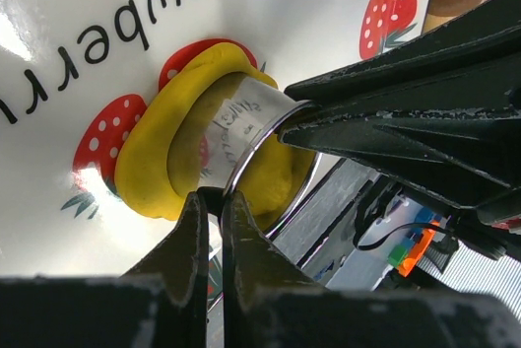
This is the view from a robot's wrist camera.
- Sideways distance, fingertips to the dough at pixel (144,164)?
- 2.4 cm to the left
